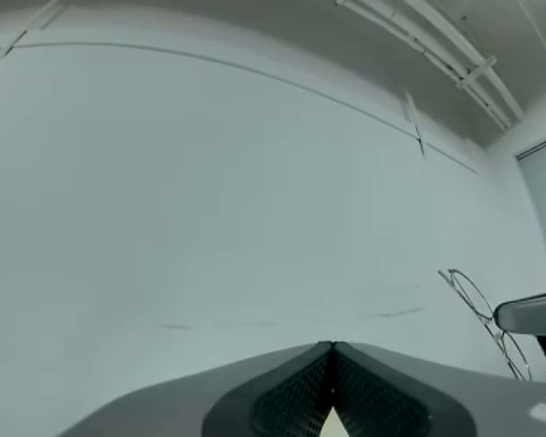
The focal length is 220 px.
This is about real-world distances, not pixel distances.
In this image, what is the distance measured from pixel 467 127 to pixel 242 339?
276.9 centimetres

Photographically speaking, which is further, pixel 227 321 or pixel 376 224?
pixel 376 224

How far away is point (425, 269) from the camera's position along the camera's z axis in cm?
85.1

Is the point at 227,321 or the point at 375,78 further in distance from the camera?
the point at 375,78

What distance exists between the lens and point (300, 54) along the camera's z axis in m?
1.220

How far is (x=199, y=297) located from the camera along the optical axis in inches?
23.36

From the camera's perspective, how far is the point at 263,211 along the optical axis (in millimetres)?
740

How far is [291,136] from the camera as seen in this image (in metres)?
0.894

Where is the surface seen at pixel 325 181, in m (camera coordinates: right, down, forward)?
(0.203, -0.149, 0.861)

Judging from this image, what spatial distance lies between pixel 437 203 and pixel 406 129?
20.57 inches

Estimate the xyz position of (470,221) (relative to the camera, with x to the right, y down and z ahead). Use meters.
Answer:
(1.281, -0.005, 1.121)

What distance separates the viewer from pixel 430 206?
101.9cm

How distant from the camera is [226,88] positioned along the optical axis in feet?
2.911

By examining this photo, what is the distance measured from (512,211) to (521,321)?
91.53 inches

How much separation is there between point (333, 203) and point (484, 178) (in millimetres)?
1775

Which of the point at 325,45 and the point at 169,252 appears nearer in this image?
the point at 169,252

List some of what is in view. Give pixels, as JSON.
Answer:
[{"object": "glasses", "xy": [482, 313]}]

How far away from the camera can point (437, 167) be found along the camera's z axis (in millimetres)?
1192
